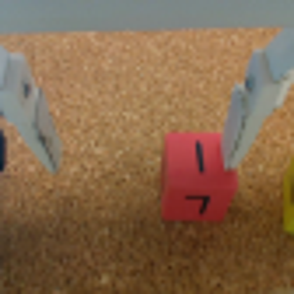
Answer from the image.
Along the camera's viewing axis, the pink block is 16.9 cm out.
To grasp the pink block, the gripper must open about 3.4 cm.
